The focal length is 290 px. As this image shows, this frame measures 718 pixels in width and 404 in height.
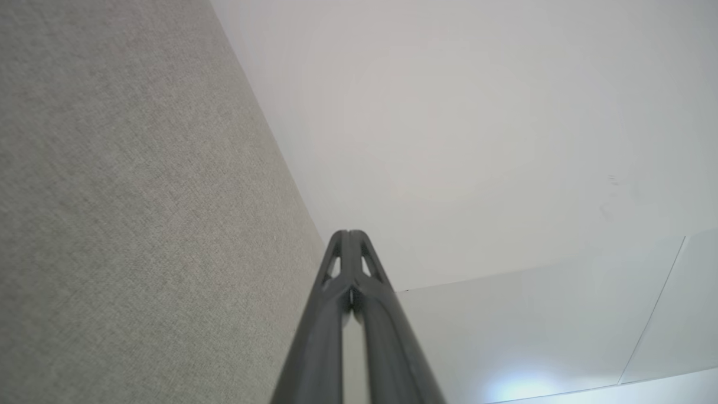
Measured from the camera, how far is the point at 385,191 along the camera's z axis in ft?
2.296

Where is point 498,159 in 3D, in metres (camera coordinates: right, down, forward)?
(0.298, -0.092, 0.624)

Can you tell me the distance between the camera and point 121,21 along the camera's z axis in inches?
7.46

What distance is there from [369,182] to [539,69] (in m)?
0.393

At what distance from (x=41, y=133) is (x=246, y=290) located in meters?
0.178

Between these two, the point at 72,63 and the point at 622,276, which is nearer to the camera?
the point at 72,63

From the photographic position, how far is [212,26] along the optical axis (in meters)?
0.321

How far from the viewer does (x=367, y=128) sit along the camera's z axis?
612mm

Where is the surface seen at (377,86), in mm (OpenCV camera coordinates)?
(35, -225, 560)

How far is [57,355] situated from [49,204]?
0.069 meters

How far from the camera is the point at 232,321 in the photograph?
231 mm

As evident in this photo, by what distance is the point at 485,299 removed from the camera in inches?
35.47

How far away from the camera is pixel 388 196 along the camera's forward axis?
0.709 metres

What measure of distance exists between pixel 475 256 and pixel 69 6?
0.859 m

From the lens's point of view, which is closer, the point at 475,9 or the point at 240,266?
the point at 240,266

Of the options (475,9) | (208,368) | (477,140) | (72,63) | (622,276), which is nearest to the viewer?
(72,63)

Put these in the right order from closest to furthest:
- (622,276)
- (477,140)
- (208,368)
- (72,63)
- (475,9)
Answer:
1. (72,63)
2. (208,368)
3. (475,9)
4. (477,140)
5. (622,276)

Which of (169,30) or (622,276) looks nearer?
(169,30)

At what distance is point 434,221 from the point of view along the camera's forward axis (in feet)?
2.445

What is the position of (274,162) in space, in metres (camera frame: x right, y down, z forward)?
(-0.115, -0.055, 0.395)

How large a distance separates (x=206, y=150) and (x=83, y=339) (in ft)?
0.530

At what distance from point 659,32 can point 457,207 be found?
0.467m

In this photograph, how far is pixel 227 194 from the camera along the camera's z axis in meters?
0.260
